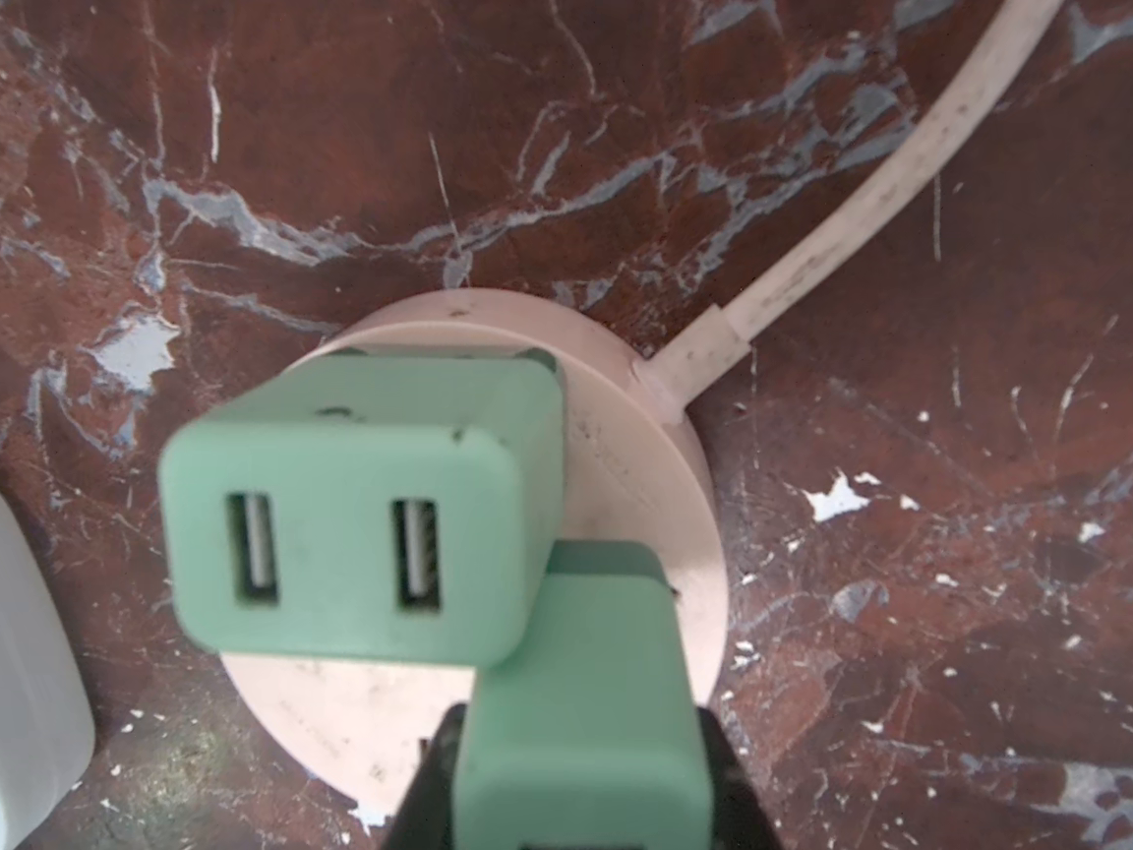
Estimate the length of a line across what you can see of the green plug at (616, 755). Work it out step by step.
True size ≈ 2.6 cm
Edges: (457, 755), (707, 755)
Size in pixels = 707 - 457 = 250 px
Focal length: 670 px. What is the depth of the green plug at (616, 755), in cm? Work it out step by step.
Distance = focal length * true size / size in pixels = 670 * 2.6 / 250 = 7.0 cm
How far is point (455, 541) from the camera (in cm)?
7.5
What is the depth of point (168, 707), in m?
0.174
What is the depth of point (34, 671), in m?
0.158
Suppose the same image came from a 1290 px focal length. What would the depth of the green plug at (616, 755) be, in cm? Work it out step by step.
Distance = focal length * true size / size in pixels = 1290 * 2.6 / 250 = 13.4 cm
